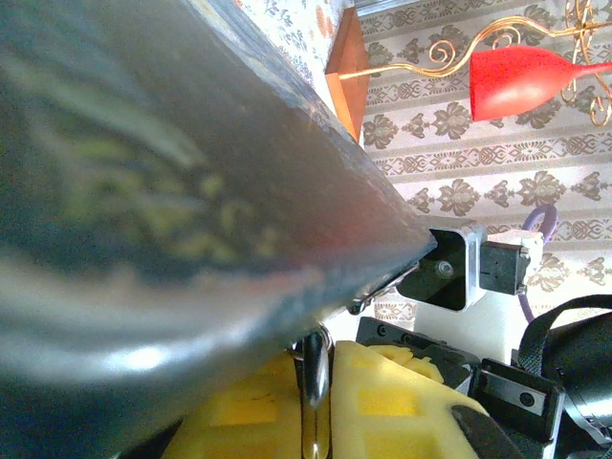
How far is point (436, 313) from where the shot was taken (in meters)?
0.20

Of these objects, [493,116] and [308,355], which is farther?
[493,116]

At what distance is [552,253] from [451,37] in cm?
42.5

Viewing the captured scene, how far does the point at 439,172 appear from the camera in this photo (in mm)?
691

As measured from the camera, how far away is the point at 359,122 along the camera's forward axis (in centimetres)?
56.8

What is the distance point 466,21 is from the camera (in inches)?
26.26

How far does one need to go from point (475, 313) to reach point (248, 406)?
15.4cm

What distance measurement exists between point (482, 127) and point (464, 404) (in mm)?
697

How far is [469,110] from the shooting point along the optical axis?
66.9 cm

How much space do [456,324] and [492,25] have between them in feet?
1.56

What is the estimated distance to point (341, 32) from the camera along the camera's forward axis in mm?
551

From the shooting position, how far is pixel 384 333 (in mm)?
208

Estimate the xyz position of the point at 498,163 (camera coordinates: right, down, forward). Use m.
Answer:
(0.336, -0.117, 0.657)

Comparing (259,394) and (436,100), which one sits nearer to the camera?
(259,394)

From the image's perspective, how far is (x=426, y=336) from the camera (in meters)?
0.20

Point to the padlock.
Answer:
(319, 421)

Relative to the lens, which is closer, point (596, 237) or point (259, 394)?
point (259, 394)

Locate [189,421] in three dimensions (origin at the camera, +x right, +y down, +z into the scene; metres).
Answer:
(-0.020, 0.031, 0.060)
